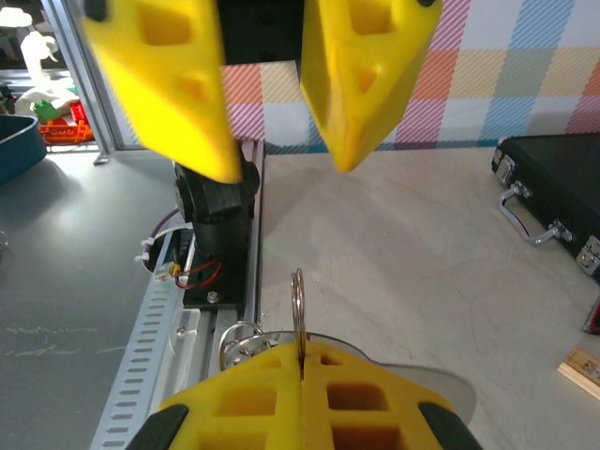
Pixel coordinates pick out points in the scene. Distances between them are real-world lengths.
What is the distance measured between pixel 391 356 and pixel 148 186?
0.462 m

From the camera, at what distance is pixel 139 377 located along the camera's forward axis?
350 millimetres

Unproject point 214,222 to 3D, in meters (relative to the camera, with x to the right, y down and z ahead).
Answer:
(-0.090, -0.004, 0.408)

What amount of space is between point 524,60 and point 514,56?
0.076 ft

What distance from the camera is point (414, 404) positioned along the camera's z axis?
0.206ft

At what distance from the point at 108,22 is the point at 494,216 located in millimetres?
566

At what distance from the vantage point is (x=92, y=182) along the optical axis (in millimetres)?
620

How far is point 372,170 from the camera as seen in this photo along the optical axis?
641 mm

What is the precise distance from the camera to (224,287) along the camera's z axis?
1.384 feet

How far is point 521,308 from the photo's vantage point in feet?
1.327

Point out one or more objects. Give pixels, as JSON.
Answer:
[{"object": "keyring", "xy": [298, 300]}]

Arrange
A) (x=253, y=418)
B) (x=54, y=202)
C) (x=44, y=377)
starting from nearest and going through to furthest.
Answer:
(x=253, y=418) < (x=44, y=377) < (x=54, y=202)

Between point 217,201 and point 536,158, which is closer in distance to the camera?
point 217,201

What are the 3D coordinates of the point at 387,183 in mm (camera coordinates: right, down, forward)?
(152, -71, 607)

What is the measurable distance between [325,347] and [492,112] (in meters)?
0.778

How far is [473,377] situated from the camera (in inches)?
13.56

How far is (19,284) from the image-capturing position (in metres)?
0.441

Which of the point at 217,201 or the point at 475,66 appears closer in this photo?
the point at 217,201
